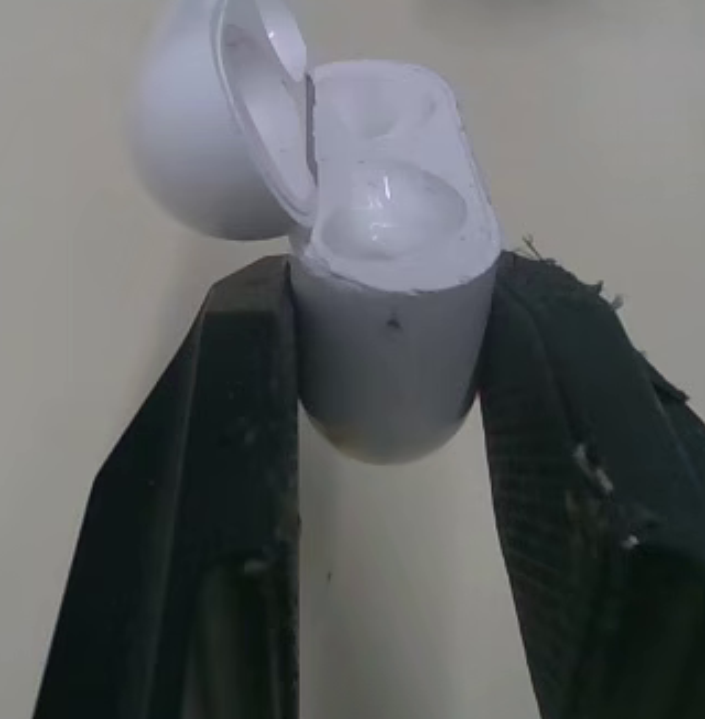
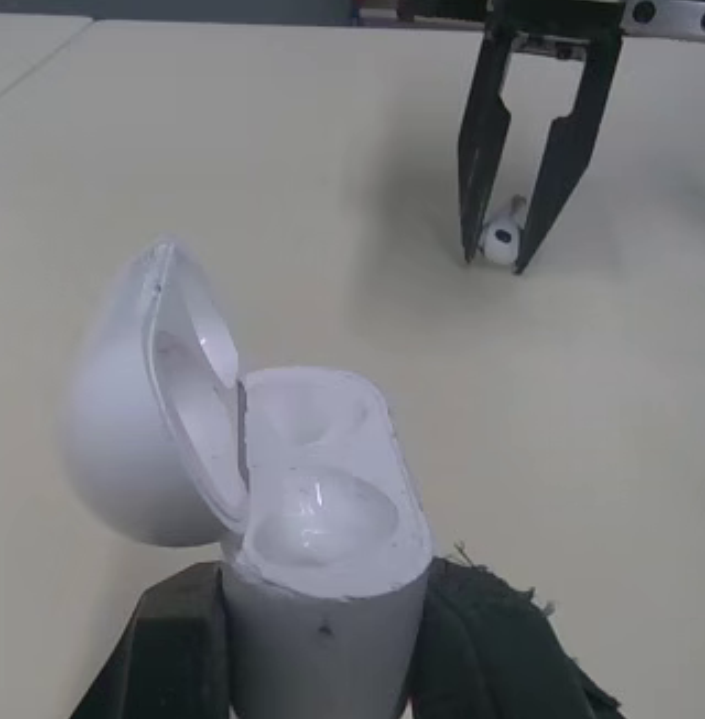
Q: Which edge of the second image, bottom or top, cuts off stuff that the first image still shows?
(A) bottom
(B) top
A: (A) bottom
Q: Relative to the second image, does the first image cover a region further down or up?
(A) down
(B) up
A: (A) down
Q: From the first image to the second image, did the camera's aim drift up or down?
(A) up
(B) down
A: (A) up
